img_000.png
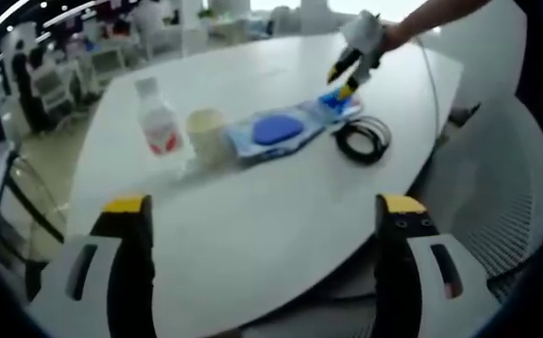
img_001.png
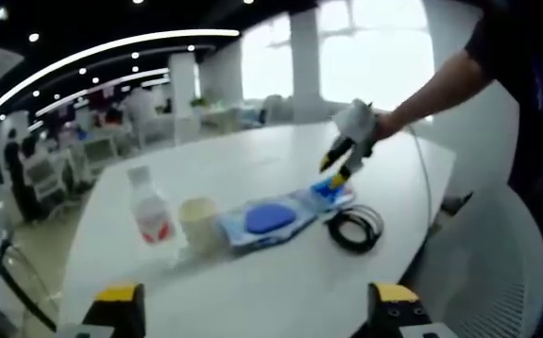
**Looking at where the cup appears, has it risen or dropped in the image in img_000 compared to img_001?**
risen

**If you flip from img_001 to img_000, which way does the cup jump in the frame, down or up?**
up

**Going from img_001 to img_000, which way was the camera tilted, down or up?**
down

